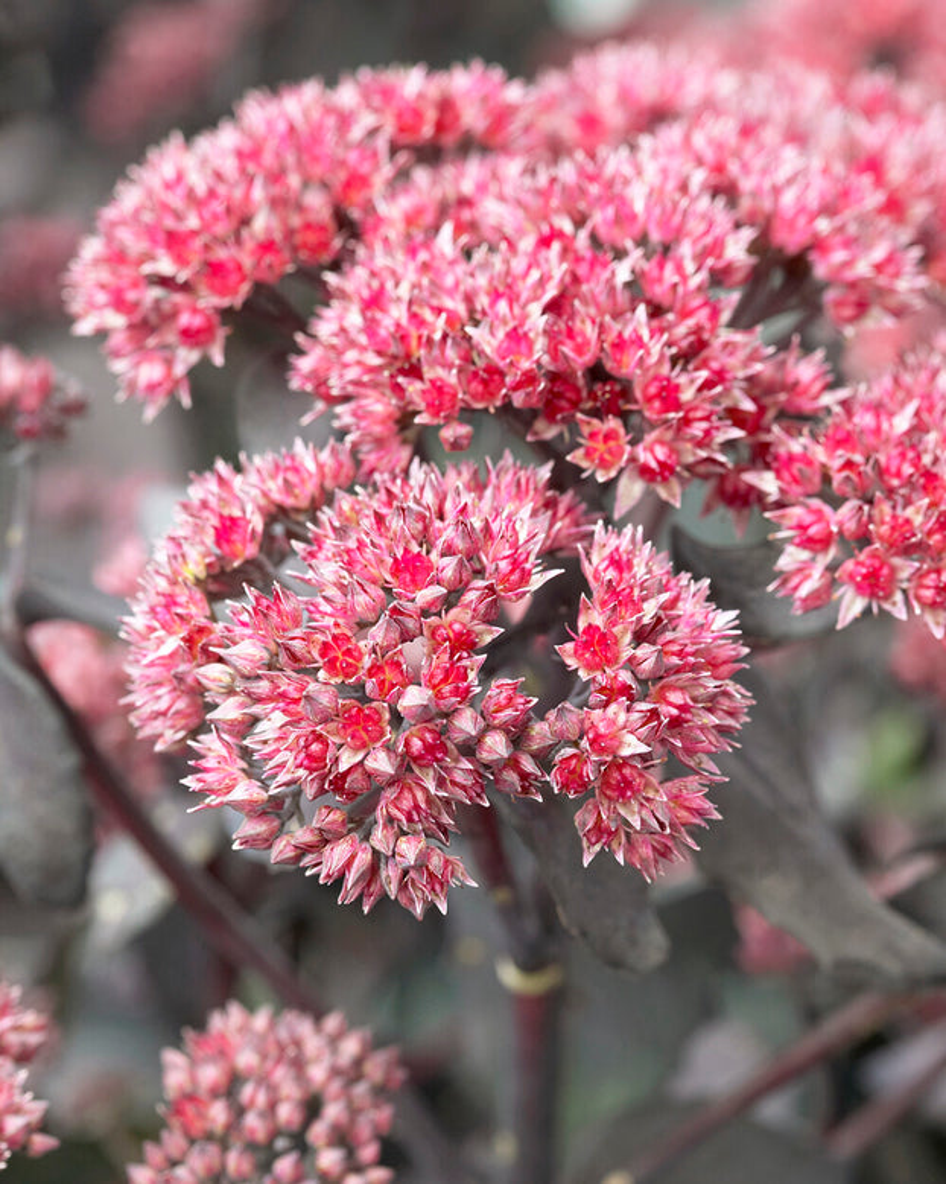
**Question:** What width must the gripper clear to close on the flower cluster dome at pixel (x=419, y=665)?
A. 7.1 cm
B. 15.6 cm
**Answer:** A

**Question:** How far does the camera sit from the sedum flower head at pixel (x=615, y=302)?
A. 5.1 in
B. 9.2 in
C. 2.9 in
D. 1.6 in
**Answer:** B

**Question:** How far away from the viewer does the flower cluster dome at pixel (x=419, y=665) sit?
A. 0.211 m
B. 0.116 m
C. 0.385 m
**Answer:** A

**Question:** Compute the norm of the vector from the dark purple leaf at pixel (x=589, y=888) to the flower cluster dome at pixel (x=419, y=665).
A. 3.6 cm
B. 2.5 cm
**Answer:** A

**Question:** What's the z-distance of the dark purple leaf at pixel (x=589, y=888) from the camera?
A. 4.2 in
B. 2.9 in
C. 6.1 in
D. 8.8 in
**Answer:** D

